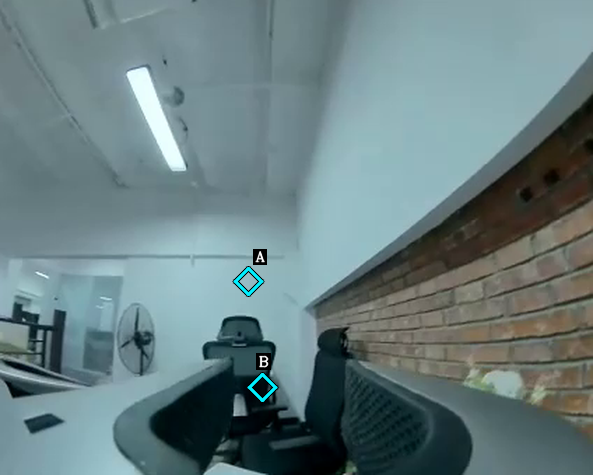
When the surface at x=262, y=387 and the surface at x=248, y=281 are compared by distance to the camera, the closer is the surface at x=262, y=387.
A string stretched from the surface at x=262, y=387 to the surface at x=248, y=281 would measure 149 centimetres.
